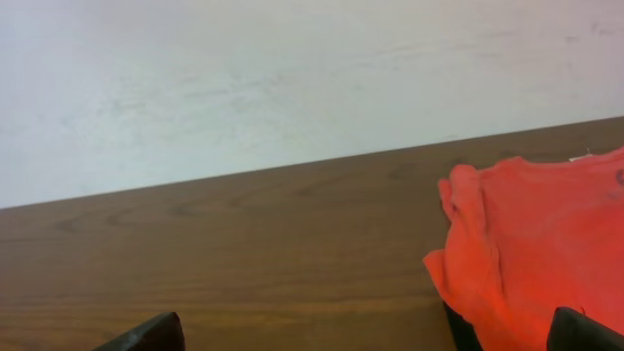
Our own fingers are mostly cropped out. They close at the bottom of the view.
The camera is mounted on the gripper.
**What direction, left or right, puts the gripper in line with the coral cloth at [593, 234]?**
My answer: right.

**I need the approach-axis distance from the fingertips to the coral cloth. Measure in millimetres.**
223 mm.

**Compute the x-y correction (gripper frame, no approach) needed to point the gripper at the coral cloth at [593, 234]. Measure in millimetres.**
You'd move 208 mm to the right and 92 mm down.

